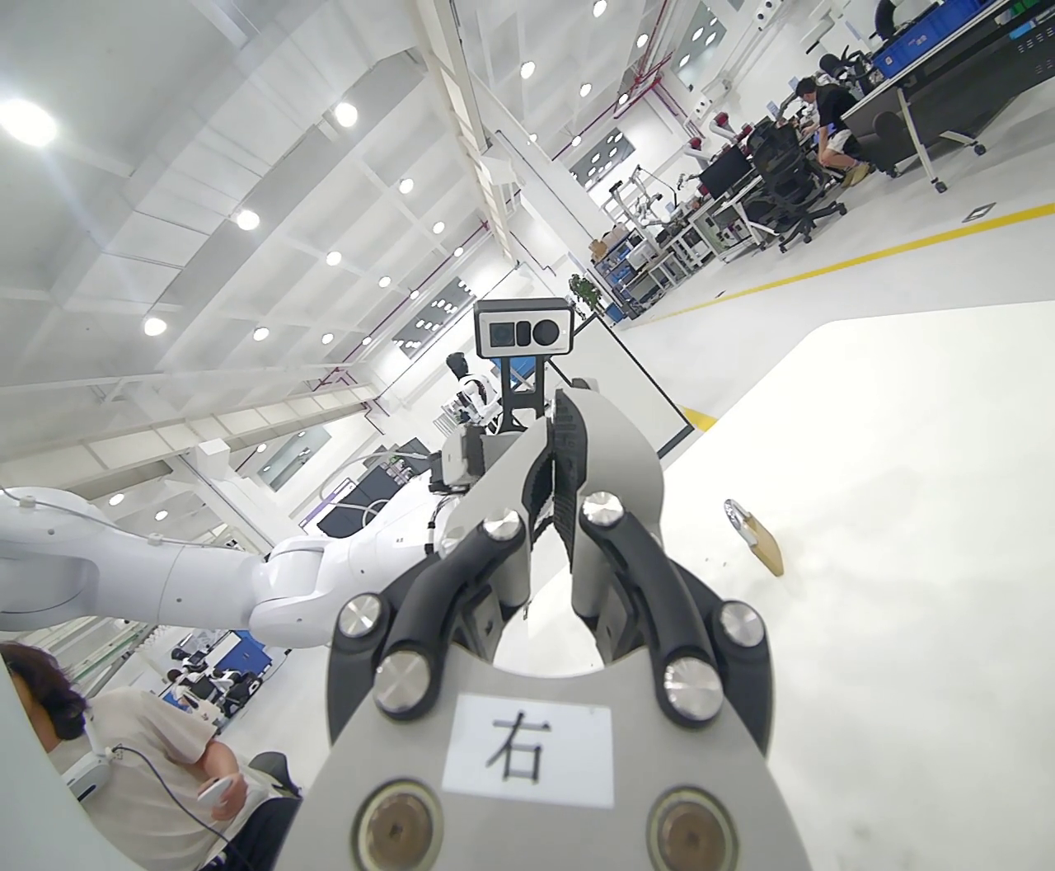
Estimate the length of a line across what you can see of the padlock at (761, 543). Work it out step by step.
Real size ~ 6.6 cm
Endpoints: (725, 501), (784, 569)
Apparent size = sqrt((784 - 725)**2 + (569 - 501)**2) = 90 px
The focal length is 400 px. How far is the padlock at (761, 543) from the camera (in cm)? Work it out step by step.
Distance from the camera = focal length * real size / apparent size = 400 * 6.6 / 90 = 29.3 cm
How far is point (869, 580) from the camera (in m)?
0.239
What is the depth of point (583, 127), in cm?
553.7
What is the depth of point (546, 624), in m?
0.495
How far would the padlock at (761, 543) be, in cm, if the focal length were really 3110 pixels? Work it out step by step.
Distance from the camera = focal length * real size / apparent size = 3110 * 6.6 / 90 = 228.1 cm
